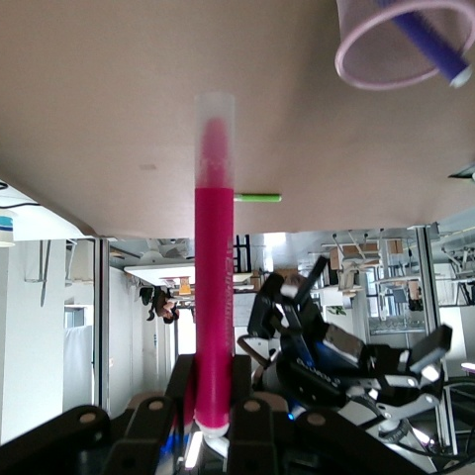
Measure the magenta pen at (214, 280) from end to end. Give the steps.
Real size ≈ 12.4 cm
Opposite edges: (214, 93), (214, 436)
Size in pixels = 436 - 93 = 343 px
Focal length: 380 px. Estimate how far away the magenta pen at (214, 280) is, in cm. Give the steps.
Distance from the camera = focal length · real size / size in pixels = 380 · 12.4 / 343 = 13.7 cm
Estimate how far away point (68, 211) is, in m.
0.95
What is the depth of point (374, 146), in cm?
65.5
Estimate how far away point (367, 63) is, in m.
0.29
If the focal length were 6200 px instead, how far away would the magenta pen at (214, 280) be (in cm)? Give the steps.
Distance from the camera = focal length · real size / size in pixels = 6200 · 12.4 / 343 = 224.1 cm
